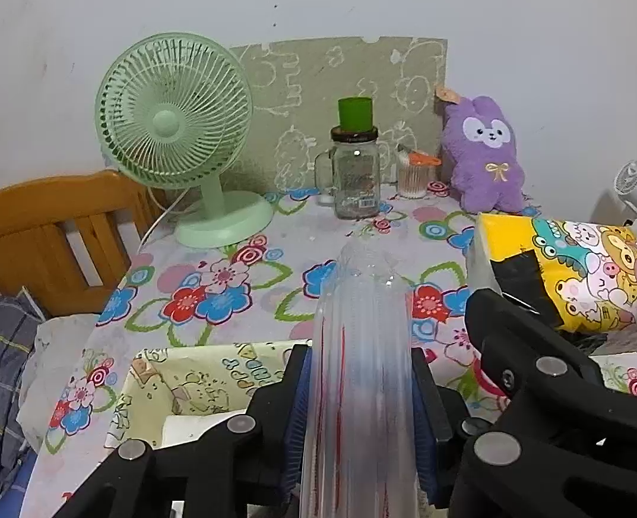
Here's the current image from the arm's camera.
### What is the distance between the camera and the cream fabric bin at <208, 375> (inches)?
about 10.0 in

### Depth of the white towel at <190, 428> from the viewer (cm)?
about 23.0 cm

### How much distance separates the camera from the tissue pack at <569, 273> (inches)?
about 4.0 in

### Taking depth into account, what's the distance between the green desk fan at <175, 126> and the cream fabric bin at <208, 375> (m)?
about 0.303 m

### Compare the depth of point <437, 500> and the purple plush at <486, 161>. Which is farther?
the purple plush at <486, 161>

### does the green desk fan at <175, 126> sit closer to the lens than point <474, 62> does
yes

